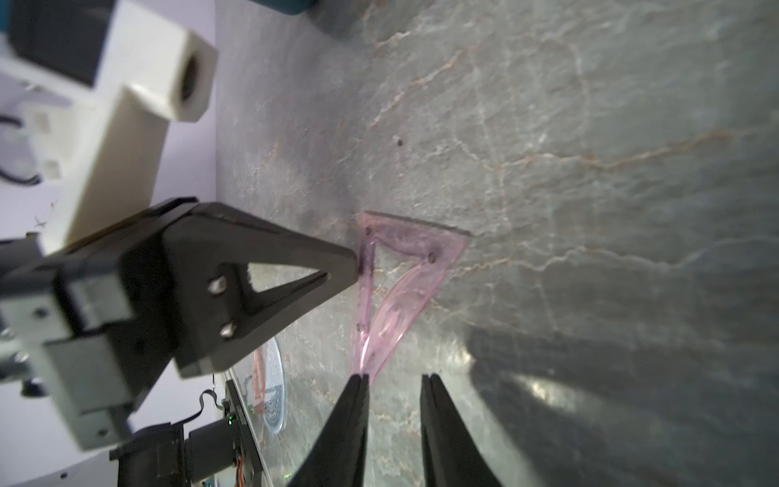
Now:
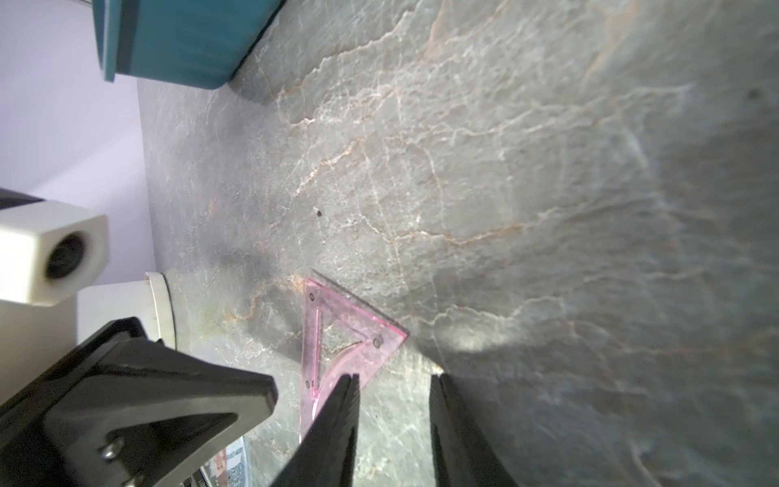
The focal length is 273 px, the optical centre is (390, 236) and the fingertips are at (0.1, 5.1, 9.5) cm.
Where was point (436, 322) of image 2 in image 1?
[548, 267]
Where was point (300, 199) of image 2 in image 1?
[378, 128]
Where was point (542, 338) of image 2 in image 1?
[736, 294]
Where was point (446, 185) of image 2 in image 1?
[599, 89]
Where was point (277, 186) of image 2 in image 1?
[351, 116]
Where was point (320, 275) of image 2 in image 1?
[391, 213]
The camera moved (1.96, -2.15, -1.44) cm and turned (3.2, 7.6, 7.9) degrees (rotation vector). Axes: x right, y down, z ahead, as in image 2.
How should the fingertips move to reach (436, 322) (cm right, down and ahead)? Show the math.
In image 1: (548, 267)
Lens distortion: small
With the camera's turn undone = (548, 267) rotated by (-3.2, -7.6, -7.9) degrees = (507, 262)
Shift in x = 507 - 436 = 71 px
Pixels from centre = 507 - 390 = 117 px
Depth = (focal length * move right - pixels from centre * move ahead) / shift = (273 * 1.96 - 117 * (-1.44)) / 71 = (535.08 - (-168.48)) / 71 = 703.56 / 71 = 9.9 cm
Right of the camera ~ 1.7 cm
Down from the camera ~ 2.9 cm
Offset = (right, down, depth) - fingertips = (1.7, 2.9, 9.9) - (0.1, 5.1, 9.5) = (1.6, -2.2, 0.4) cm
Between the fingers? maybe
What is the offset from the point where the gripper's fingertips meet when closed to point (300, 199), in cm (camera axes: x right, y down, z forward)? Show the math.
In image 1: (378, 128)
Lens distortion: small, but non-square pixels can throw off triangulation
Depth ~ 15.4 cm
Right of the camera = (x - centre x) * depth / focal length = (300 - 390) * 15.4 / 273 = -5.1 cm
Down from the camera = (y - centre y) * depth / focal length = (199 - 236) * 15.4 / 273 = -2.1 cm
Offset = (right, down, depth) - fingertips = (-5.1, -2.1, 15.4) - (0.1, 5.1, 9.5) = (-5.2, -7.2, 5.9) cm
Between the fingers? no
